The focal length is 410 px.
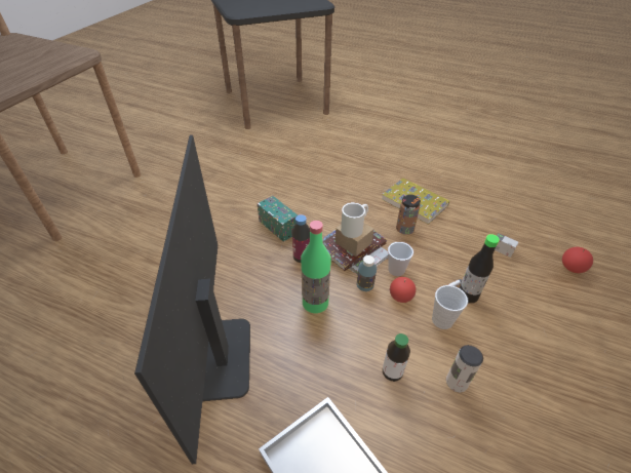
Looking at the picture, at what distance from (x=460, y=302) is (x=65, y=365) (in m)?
1.019

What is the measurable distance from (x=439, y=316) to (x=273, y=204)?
2.049 ft

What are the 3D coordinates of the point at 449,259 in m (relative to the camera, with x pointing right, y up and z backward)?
(0.423, -0.071, -1.295)

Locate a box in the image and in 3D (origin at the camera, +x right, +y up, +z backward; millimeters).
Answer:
[506,245], at (596, -29, -1285)

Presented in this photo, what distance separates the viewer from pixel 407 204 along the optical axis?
1.283m

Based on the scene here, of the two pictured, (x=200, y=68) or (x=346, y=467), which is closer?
(x=346, y=467)

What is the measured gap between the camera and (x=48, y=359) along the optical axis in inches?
40.97

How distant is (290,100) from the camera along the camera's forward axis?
2.051 m

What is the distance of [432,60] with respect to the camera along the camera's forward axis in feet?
7.950

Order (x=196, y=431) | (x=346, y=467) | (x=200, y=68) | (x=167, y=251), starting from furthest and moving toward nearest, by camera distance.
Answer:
(x=200, y=68)
(x=346, y=467)
(x=196, y=431)
(x=167, y=251)

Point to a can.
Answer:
[464,368]

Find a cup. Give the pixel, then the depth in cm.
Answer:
(449, 301), 111.5 cm

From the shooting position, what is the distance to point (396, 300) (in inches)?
45.29

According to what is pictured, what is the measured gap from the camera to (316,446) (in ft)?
2.931

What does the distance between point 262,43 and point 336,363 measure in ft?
7.248

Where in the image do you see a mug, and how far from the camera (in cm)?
(351, 224), 118.0 cm

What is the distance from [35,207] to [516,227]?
1533mm

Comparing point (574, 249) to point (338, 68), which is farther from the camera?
point (338, 68)

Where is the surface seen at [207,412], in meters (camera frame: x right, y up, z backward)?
(-0.248, -0.406, -0.947)

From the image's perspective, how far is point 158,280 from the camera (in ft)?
2.029

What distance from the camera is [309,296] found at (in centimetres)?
109.6
